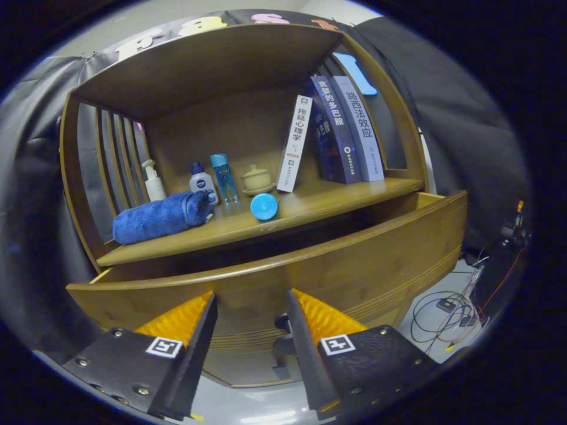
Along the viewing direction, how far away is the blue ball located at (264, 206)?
around 21.1 cm
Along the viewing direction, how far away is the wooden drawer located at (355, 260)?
around 15.5 cm
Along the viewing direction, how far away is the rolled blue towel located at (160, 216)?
around 24.2 cm
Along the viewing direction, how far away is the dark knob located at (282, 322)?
around 14.2 cm
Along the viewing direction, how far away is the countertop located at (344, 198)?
around 24.7 cm
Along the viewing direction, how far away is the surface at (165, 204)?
around 25.3 cm
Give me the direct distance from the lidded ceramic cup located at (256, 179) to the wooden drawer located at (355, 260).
around 33.4 cm
